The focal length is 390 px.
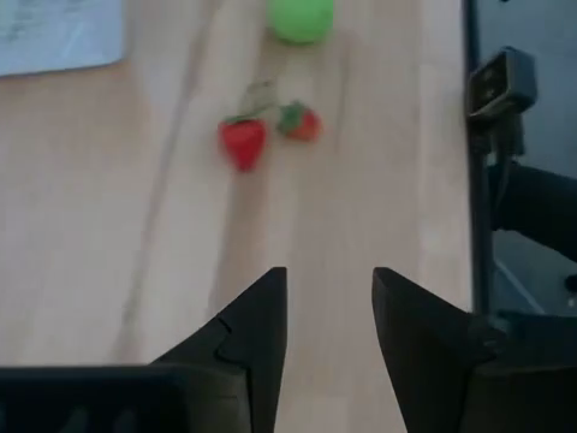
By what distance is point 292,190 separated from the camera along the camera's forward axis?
0.897 feet

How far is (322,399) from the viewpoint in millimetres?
235

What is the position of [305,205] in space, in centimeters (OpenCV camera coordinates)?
(1.2, -0.8, 27.2)

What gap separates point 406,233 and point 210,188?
0.143 m

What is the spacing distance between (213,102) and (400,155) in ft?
0.482

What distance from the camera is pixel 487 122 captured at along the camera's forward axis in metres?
0.312

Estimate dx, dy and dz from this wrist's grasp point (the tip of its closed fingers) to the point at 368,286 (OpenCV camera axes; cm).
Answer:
(4.2, 2.8, 15.4)

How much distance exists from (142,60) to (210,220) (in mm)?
128

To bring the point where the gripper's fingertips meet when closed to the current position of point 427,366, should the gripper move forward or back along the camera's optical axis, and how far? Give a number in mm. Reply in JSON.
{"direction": "back", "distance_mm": 38}

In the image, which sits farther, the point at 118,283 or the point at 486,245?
the point at 486,245

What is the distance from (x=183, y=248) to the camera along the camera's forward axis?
0.246 meters

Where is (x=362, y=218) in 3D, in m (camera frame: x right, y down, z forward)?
(0.053, 0.001, 0.278)

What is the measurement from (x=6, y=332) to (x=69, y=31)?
0.656 feet

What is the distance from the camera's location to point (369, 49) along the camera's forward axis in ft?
1.077

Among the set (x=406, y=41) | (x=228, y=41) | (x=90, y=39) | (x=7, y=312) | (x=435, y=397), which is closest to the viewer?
(x=435, y=397)

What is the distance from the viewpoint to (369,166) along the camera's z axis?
29.3cm

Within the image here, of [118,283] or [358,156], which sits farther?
[358,156]

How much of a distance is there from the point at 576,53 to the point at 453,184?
154.8 cm

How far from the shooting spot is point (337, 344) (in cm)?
24.7

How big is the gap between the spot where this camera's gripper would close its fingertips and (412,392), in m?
0.037

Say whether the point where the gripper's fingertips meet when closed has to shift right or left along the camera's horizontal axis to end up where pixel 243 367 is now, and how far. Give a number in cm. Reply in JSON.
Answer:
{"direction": "left", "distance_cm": 1.9}

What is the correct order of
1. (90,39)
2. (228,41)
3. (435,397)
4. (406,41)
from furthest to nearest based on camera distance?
1. (406,41)
2. (228,41)
3. (90,39)
4. (435,397)

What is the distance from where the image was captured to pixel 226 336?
0.067m

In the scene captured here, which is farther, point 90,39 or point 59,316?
point 90,39

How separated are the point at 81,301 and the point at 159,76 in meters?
0.160

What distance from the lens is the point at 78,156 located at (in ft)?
0.818

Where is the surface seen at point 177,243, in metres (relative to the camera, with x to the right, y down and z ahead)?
(-0.070, 0.017, 0.246)
